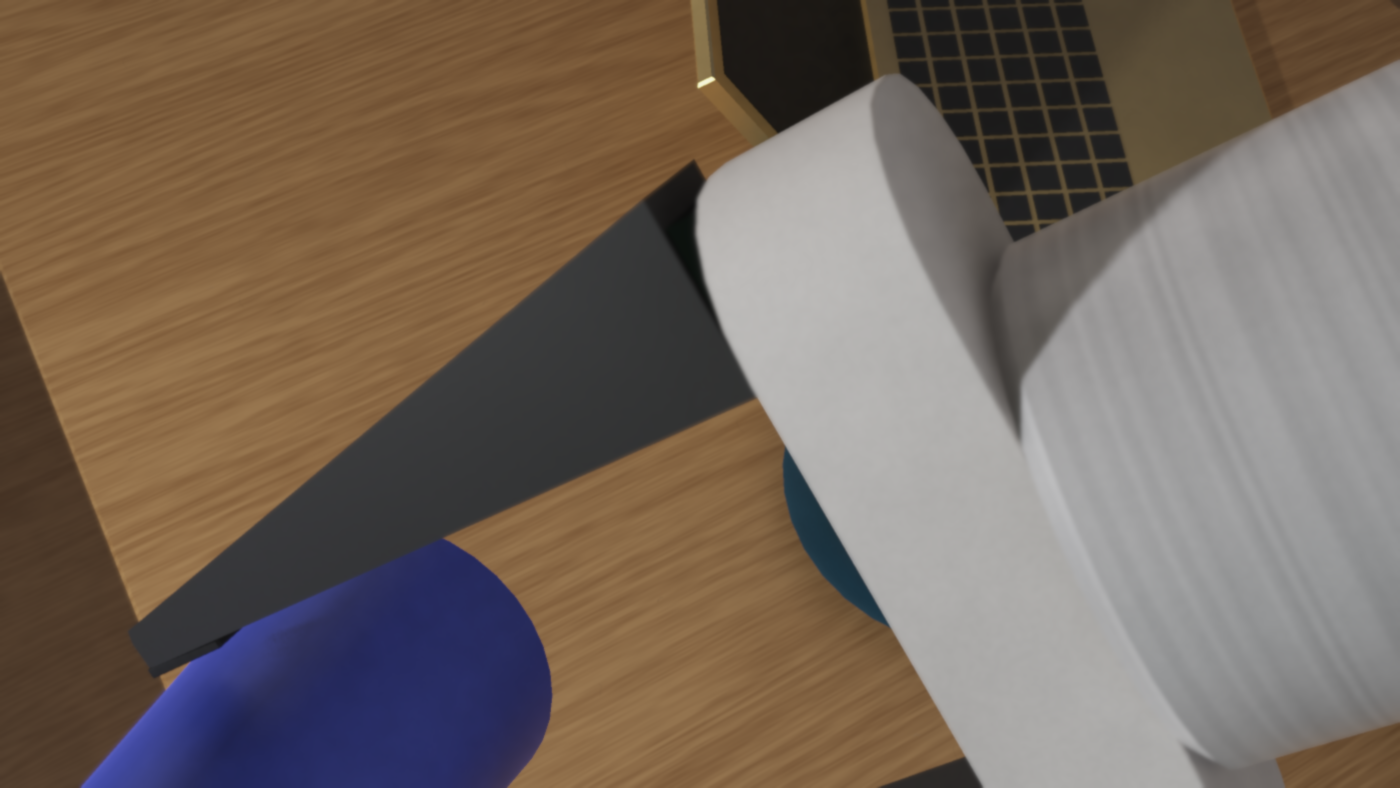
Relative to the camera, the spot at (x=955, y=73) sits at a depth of 31 inches.
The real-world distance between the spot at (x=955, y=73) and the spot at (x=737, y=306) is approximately 26 inches.
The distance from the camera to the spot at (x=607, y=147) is 30 inches.
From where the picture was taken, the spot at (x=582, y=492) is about 26 inches away.
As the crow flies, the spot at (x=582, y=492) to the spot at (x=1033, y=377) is 20 inches.
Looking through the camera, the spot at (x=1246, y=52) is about 31 inches away.
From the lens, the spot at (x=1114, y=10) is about 32 inches away.
